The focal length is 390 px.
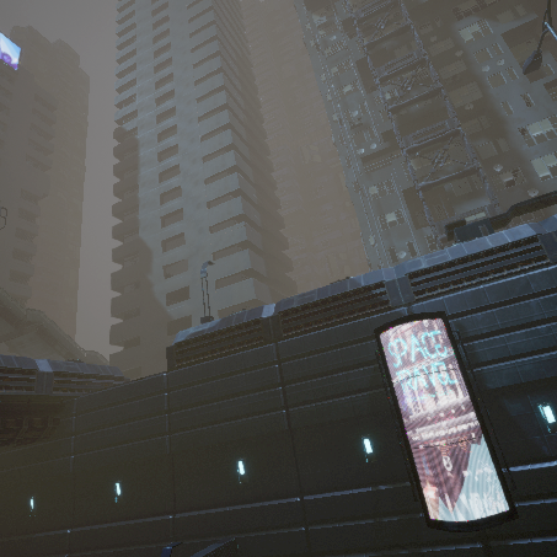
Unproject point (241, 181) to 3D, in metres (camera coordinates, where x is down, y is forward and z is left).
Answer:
(-10.37, 40.84, 3.85)

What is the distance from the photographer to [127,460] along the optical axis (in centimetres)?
1940

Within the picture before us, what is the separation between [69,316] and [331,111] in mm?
66632

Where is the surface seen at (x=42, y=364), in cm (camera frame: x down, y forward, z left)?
(452, 2169, 1264)

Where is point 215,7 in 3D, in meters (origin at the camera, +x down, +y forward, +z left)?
(-37.30, 51.61, 8.59)

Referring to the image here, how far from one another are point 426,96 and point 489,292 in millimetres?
22949

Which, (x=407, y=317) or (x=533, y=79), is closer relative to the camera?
(x=407, y=317)

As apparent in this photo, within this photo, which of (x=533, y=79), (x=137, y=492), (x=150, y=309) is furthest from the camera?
(x=150, y=309)

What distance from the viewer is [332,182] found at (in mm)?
73377

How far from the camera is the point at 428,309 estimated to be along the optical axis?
15455 mm

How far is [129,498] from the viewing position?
19041 mm

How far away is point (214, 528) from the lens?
16.8 m

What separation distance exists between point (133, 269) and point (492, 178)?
1392 inches

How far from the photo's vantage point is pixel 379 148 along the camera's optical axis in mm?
34310

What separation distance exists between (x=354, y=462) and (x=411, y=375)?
3925 millimetres

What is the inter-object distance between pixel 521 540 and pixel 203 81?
166 feet

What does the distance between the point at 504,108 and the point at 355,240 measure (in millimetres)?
38306

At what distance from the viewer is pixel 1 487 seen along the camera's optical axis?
22.4 metres

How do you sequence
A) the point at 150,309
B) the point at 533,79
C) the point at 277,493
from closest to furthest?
1. the point at 277,493
2. the point at 533,79
3. the point at 150,309

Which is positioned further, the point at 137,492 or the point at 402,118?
the point at 402,118

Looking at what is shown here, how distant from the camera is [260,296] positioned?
36337mm

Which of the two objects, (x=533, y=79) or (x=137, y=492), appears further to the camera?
(x=533, y=79)

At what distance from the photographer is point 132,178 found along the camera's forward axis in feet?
155
